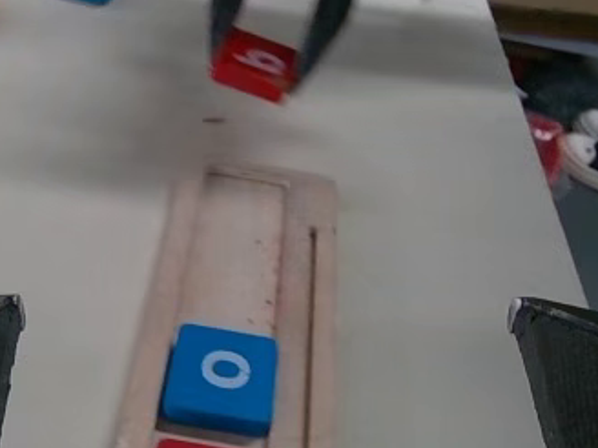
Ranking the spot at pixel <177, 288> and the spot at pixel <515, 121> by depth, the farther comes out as the spot at pixel <515, 121>.
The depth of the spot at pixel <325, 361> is 219 mm.
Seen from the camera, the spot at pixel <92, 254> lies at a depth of 232 mm.
